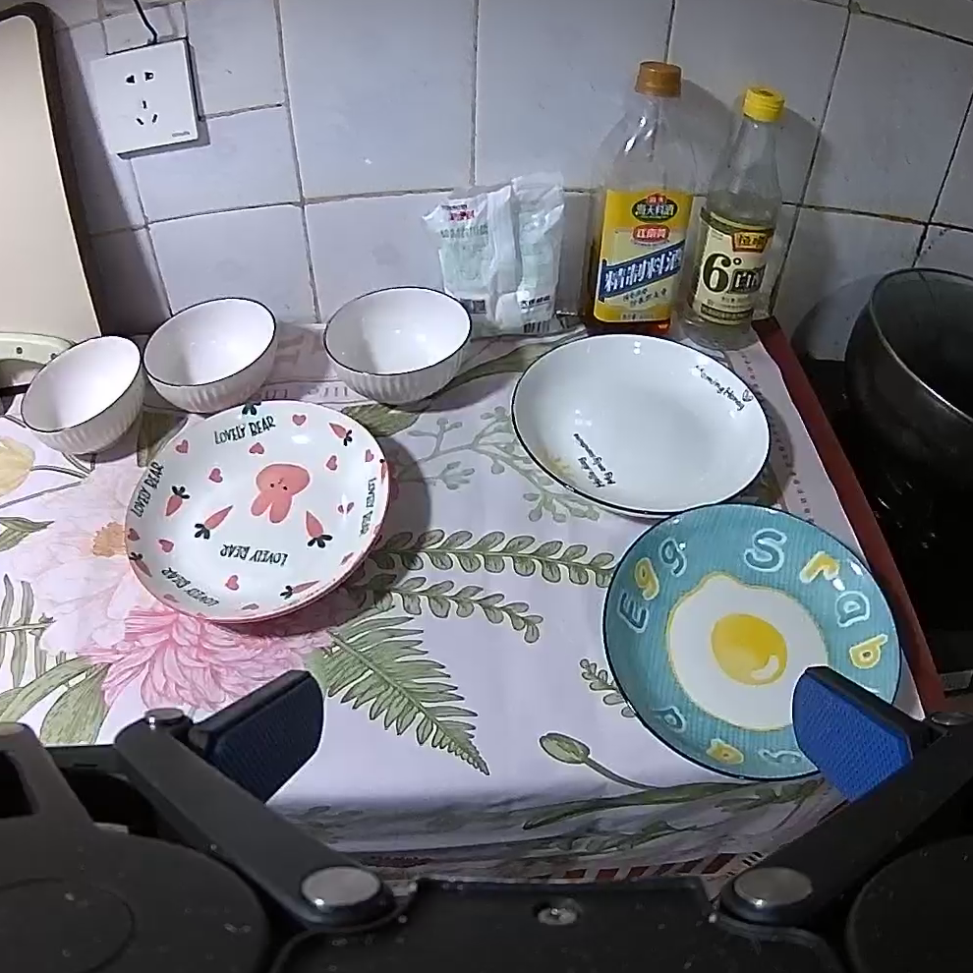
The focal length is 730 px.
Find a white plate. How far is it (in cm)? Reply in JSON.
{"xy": [639, 422], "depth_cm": 59.4}
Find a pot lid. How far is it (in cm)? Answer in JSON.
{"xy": [971, 342], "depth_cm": 54.9}
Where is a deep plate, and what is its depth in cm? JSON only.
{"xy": [725, 586], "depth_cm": 48.7}
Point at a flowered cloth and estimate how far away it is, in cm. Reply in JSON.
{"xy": [486, 741], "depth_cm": 41.7}
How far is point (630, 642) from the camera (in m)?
0.445
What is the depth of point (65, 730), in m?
0.389
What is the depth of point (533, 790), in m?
0.405
